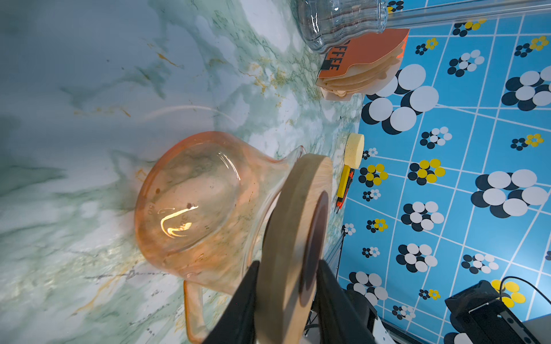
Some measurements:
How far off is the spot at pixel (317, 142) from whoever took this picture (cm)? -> 37.1 centimetres
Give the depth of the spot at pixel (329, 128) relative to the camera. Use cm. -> 41.7 centimetres
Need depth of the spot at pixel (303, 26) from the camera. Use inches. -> 9.0 inches
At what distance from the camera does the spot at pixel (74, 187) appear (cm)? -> 9.8 centimetres
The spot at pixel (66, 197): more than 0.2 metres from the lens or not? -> no
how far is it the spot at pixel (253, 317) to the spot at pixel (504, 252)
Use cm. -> 83.1 centimetres
